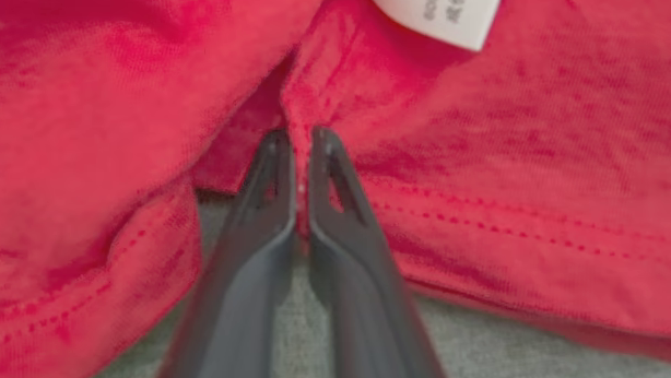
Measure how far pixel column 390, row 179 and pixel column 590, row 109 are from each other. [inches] 1.7
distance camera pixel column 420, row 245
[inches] 4.4
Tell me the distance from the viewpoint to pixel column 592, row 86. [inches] 4.3
